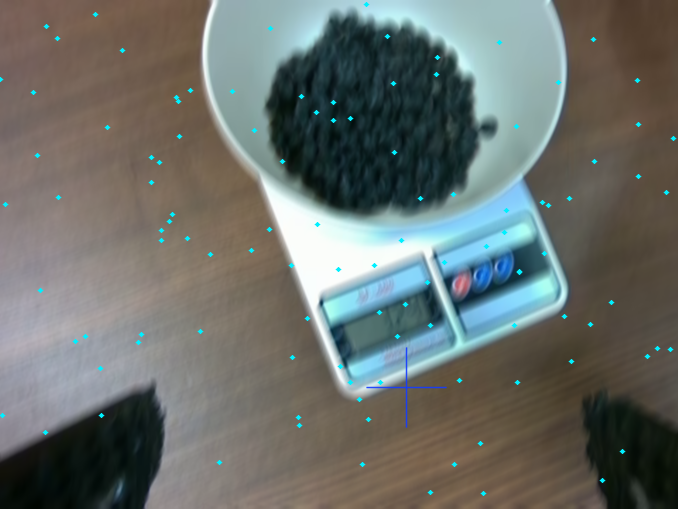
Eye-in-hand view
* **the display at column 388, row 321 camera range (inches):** 10.6
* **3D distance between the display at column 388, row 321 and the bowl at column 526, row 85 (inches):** 5.9
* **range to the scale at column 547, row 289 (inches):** 10.6
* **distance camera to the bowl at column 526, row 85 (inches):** 9.1
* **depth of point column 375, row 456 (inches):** 10.8
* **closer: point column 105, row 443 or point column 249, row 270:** point column 105, row 443
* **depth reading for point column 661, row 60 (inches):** 12.4
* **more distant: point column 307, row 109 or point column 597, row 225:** point column 597, row 225
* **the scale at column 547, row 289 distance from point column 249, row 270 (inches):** 7.3
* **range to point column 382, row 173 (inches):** 10.0
